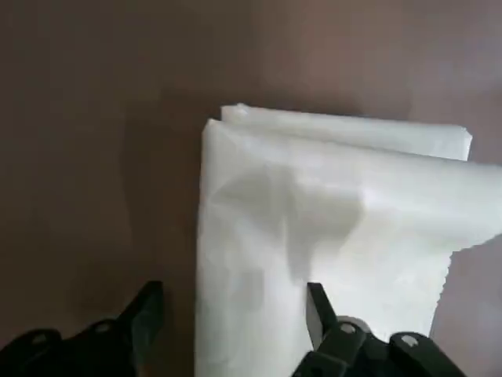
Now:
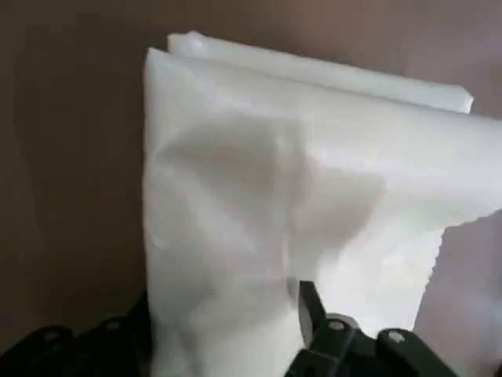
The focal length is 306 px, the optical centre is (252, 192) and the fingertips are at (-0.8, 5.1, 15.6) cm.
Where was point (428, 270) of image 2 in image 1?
[439, 287]
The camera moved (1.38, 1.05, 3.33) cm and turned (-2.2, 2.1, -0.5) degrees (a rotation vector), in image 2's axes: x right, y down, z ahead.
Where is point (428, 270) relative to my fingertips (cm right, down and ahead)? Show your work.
In image 1: (439, 287)
Lens distortion: small
Without the rotation = (439, 287) rotated by (2.2, -2.1, 0.5) degrees = (421, 274)
Disparity in x = 421 − 428 = -7 px, too small to triangulate
Depth by eye ≈ 19.1 cm
Right of the camera ≈ 11.2 cm
Down from the camera ≈ 4.9 cm
From the fingertips = (right, down, depth) − fingertips = (11.2, 4.9, 19.1) − (-0.8, 5.1, 15.6) = (12.0, -0.2, 3.5) cm
Between the fingers? no
